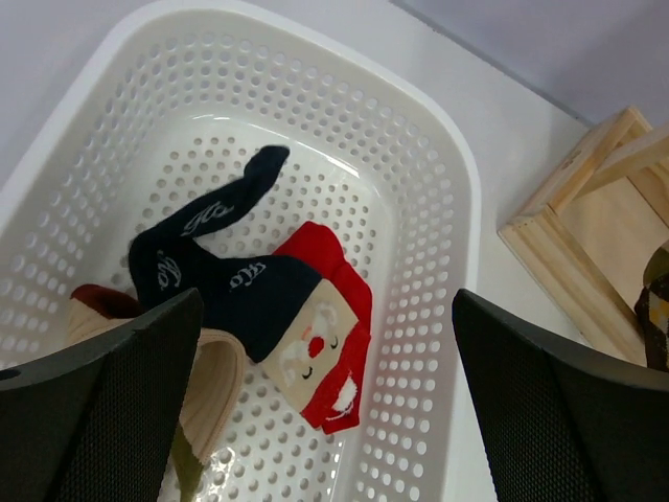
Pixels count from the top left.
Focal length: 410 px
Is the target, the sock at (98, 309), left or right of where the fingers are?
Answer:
Left, judging by the image.
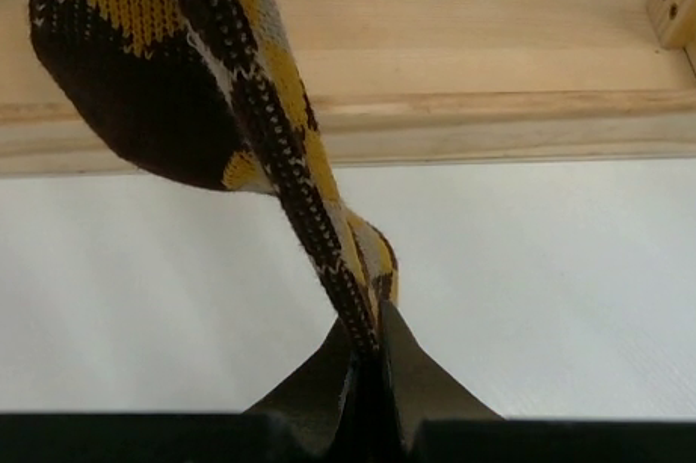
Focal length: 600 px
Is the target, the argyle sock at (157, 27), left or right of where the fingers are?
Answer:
Left, judging by the image.
